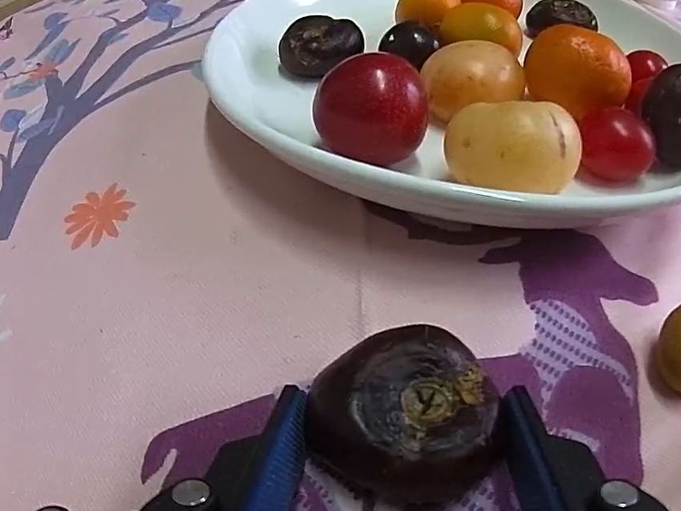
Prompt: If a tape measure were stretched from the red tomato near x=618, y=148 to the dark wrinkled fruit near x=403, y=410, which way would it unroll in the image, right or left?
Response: Left

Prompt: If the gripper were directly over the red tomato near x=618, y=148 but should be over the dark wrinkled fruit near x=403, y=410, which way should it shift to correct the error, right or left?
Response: Left

